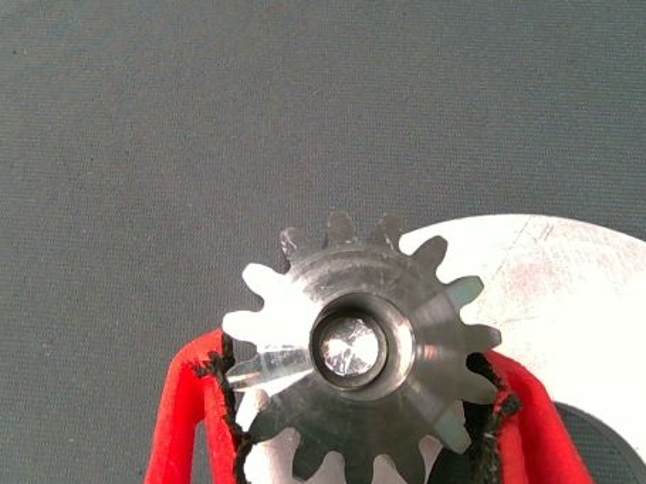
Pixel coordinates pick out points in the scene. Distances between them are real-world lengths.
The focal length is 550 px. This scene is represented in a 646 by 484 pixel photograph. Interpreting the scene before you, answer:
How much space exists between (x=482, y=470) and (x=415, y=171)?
0.084m

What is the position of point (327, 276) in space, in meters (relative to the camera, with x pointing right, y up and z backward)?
(0.001, -0.005, -0.082)

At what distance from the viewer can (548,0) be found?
16.5 cm

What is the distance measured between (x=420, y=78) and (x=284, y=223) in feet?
0.190

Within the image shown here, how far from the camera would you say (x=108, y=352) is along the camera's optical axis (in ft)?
0.429

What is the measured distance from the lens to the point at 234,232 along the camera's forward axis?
0.458ft

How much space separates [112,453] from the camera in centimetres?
12.5

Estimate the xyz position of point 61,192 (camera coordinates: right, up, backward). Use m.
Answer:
(-0.069, 0.013, -0.142)

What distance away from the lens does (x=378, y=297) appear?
0.081 meters

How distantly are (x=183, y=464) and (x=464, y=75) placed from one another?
0.127 m

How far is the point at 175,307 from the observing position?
0.134m

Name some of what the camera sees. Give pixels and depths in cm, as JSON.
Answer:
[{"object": "shiny carrier pin", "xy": [347, 347], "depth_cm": 8.1}, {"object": "silver-white disc", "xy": [570, 301], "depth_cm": 12.9}]

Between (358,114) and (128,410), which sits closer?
(128,410)

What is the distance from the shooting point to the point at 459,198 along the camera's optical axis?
0.144 metres

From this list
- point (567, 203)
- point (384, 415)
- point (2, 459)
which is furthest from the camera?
point (567, 203)

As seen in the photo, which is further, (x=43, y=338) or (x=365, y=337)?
(x=43, y=338)

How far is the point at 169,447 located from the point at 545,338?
3.46 inches

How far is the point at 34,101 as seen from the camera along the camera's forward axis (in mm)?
151
